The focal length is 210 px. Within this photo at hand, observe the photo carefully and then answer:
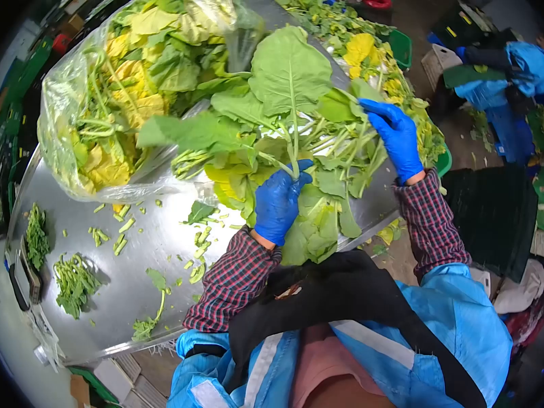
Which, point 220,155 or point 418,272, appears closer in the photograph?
point 418,272

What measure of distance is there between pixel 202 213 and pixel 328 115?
1.374 ft

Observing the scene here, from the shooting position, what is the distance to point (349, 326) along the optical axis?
0.166m

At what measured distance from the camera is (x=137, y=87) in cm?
35.8

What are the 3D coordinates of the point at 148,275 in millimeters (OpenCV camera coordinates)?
(-382, 214, 538)

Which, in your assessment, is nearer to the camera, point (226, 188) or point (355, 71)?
point (226, 188)

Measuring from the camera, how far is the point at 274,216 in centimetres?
31.0

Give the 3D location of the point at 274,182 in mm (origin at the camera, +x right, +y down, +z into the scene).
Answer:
(4, -31, 308)

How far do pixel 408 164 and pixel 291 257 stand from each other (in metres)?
0.329

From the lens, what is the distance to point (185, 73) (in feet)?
1.129

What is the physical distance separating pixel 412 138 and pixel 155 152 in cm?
57.4

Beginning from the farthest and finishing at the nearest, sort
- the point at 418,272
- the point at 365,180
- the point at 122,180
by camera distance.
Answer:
the point at 365,180, the point at 122,180, the point at 418,272

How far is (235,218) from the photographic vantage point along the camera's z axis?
552 mm

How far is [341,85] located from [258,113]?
473 mm

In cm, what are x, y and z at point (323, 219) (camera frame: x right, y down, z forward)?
(12.2, 3.7, 49.2)

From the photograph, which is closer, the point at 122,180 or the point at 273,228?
the point at 273,228

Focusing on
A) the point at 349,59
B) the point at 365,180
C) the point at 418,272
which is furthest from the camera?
the point at 349,59

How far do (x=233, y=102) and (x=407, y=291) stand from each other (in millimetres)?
346

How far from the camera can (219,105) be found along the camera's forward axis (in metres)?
0.226

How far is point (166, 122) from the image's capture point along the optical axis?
0.226 metres

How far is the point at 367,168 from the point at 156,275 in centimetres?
68.3

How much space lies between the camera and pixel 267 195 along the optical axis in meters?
0.315

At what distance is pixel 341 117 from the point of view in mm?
506
